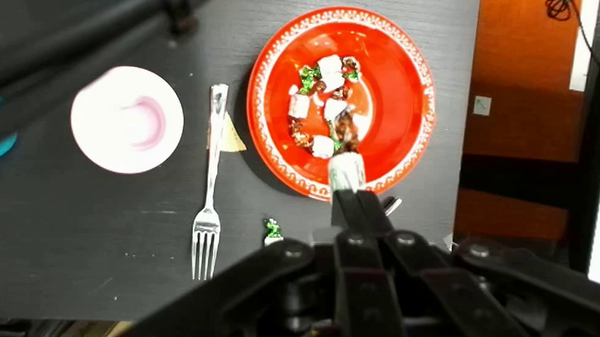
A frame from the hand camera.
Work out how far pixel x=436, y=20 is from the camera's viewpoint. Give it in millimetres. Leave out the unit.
475
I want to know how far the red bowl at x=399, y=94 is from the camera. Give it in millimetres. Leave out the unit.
440
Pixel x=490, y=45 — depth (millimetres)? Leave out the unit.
1330
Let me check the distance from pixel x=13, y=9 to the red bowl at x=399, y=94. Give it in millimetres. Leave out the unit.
363
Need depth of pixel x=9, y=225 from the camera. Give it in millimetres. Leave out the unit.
399
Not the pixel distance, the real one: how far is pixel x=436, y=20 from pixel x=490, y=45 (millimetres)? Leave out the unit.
967
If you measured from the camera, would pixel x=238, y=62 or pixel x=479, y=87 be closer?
pixel x=238, y=62
